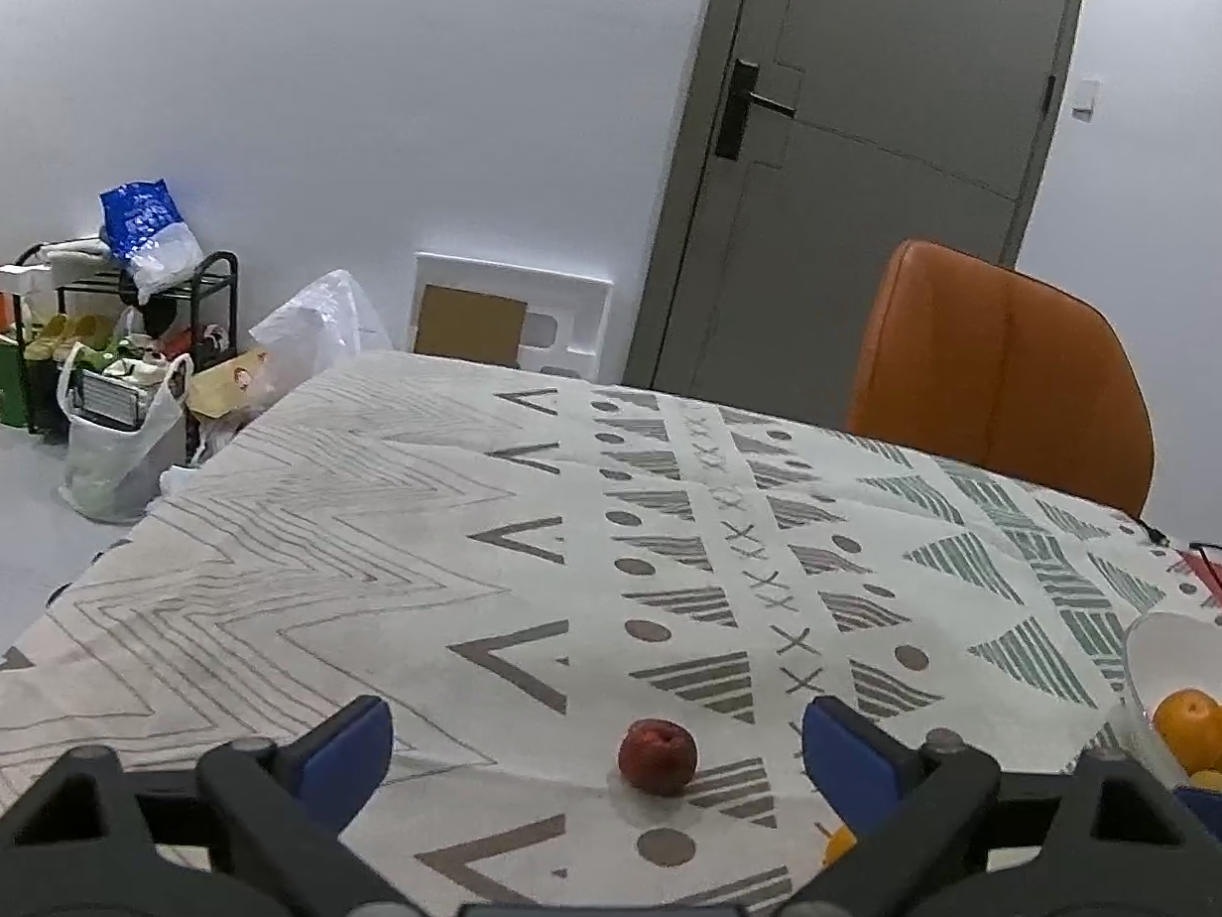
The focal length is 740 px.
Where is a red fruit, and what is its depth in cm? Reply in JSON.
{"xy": [655, 752], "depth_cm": 22.5}
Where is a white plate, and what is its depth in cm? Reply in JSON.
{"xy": [1172, 654], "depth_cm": 31.5}
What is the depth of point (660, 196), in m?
1.548
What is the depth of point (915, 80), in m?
1.366
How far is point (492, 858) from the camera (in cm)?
19.7
